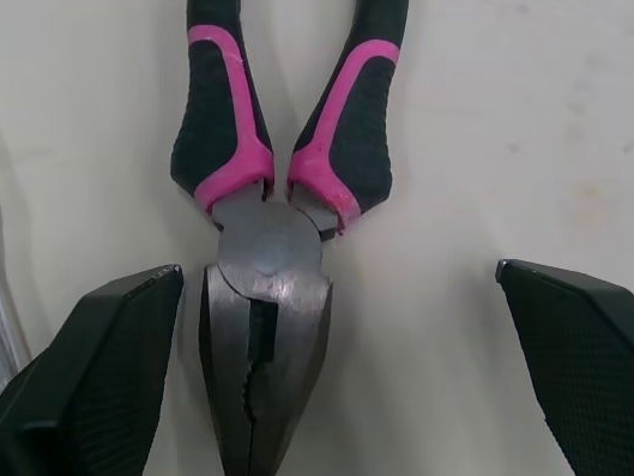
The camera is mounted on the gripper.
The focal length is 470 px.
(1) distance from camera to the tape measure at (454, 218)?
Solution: no tape measure in view
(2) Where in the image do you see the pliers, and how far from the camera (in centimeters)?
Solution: (265, 239), 9.3 cm
